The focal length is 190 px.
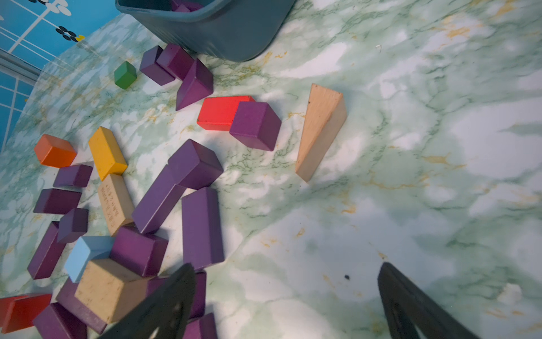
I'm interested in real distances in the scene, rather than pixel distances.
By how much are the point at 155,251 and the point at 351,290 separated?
166 millimetres

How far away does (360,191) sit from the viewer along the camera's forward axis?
0.438 ft

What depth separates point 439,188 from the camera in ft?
0.387

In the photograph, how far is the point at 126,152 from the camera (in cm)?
25.2

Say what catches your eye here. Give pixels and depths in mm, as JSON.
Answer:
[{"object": "tan block", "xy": [115, 202], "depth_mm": 207}]

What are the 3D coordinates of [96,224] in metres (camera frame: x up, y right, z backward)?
(-0.066, -0.227, -0.231)

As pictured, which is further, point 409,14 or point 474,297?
point 409,14

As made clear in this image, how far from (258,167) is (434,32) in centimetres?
17.4

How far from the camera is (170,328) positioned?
76 millimetres

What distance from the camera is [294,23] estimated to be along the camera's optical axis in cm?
20.8

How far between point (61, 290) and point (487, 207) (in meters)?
0.349

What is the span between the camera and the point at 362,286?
11.7 centimetres

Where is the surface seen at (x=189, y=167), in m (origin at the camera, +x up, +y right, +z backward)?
(-0.001, -0.078, -0.160)

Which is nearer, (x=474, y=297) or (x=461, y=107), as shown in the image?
(x=474, y=297)

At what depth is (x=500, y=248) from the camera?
10.0 centimetres

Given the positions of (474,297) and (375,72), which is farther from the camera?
(375,72)

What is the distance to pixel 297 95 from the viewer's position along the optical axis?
0.585 feet

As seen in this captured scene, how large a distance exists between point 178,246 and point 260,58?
0.652 ft
